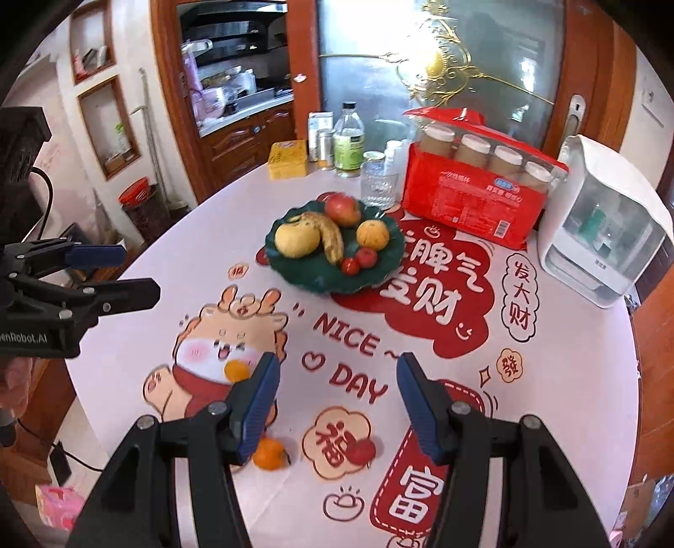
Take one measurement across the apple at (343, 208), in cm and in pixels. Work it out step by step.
True size ≈ 5.7 cm
Edges: (333, 221), (353, 197)
Apparent size = √((353 − 333)² + (221 − 197)²) = 31 px
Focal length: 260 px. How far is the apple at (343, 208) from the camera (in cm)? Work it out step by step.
Depth = focal length × true size / apparent size = 260 × 5.7 / 31 = 47.8 cm
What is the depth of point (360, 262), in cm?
40.5
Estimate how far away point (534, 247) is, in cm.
46.6
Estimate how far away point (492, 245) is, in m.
0.467
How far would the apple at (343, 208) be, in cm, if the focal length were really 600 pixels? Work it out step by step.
Depth = focal length × true size / apparent size = 600 × 5.7 / 31 = 110.3 cm
